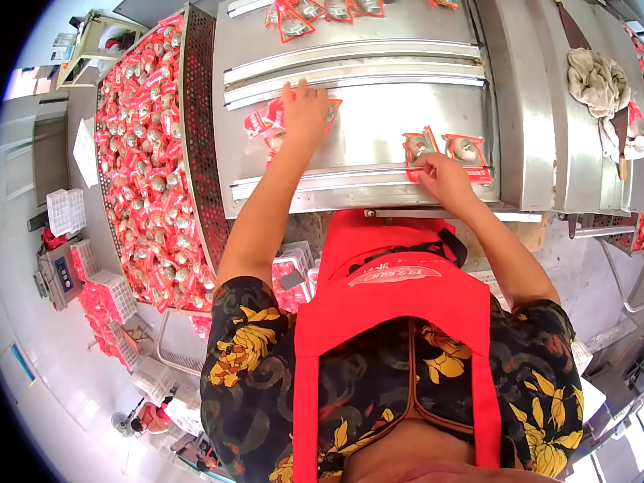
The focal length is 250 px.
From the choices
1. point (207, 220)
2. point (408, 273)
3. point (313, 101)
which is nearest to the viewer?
point (408, 273)

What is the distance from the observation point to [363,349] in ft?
0.735

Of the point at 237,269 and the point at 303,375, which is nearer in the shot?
the point at 303,375

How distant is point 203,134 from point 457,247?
0.818 metres

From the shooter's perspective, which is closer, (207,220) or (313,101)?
(313,101)

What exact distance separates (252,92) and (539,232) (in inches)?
82.59

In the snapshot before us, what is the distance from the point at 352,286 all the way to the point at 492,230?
0.809 feet

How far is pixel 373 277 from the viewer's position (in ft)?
0.965

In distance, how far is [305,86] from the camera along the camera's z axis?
1.358 feet

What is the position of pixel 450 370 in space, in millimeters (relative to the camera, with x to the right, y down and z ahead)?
(113, 122, 183)

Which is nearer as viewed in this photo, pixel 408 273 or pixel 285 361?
pixel 285 361

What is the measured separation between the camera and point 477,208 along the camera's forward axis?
34.0 cm

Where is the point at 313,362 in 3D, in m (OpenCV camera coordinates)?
(-0.011, 0.116, 0.217)

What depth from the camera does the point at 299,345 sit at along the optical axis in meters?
0.241

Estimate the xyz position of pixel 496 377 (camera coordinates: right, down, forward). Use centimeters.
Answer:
(15.6, 13.0, 16.1)

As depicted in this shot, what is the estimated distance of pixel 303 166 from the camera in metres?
0.392

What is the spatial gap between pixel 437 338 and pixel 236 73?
67.7 cm

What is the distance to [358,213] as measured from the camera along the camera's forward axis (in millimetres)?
651

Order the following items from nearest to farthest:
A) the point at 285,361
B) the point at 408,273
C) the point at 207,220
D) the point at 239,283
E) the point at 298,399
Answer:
1. the point at 298,399
2. the point at 285,361
3. the point at 408,273
4. the point at 239,283
5. the point at 207,220

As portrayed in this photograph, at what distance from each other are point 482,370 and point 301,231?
140.9 centimetres

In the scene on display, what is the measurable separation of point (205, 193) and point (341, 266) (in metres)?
0.534

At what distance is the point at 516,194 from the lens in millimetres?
410

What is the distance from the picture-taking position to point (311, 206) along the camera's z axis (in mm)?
606
